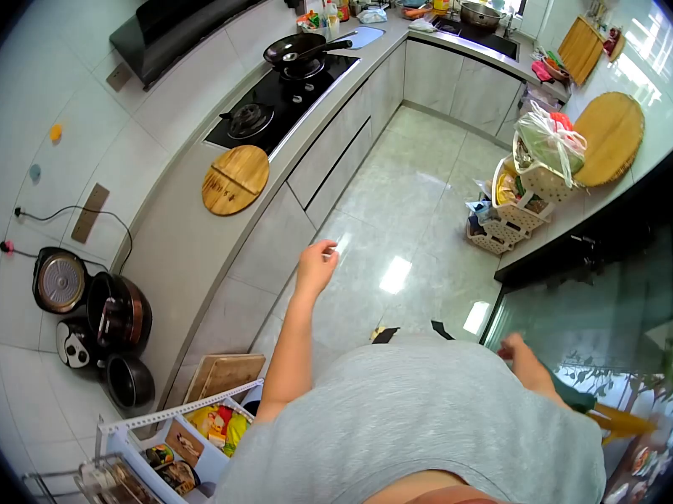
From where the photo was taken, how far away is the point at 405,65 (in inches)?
56.42

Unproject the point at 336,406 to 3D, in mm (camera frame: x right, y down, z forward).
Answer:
(-1, 162, 237)

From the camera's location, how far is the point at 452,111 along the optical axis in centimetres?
156.4

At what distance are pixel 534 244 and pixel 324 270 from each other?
1190 mm

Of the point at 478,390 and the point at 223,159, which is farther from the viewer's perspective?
the point at 223,159

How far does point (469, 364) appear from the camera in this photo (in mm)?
253

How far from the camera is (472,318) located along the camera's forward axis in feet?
10.372

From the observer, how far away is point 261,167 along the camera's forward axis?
892 millimetres

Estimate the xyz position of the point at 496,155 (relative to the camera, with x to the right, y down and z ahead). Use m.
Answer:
(1.215, -0.738, 1.596)

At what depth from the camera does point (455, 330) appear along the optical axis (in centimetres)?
140.8

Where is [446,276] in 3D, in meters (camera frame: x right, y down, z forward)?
(0.648, 0.147, 1.427)

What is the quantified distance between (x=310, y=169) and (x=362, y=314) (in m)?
0.836

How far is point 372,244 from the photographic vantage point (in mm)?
1558

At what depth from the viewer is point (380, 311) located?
56.52 inches

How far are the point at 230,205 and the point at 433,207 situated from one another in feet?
4.079

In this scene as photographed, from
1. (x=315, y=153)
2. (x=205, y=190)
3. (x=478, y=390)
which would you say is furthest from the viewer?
(x=315, y=153)

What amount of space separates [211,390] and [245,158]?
1045 millimetres

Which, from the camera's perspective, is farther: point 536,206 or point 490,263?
point 490,263

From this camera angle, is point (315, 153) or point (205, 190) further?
point (315, 153)

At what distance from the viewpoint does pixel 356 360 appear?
0.307 meters

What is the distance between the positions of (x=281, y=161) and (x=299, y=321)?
2.228 feet

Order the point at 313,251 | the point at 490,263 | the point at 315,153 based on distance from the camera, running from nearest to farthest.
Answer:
1. the point at 313,251
2. the point at 315,153
3. the point at 490,263

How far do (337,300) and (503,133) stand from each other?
165.1 centimetres
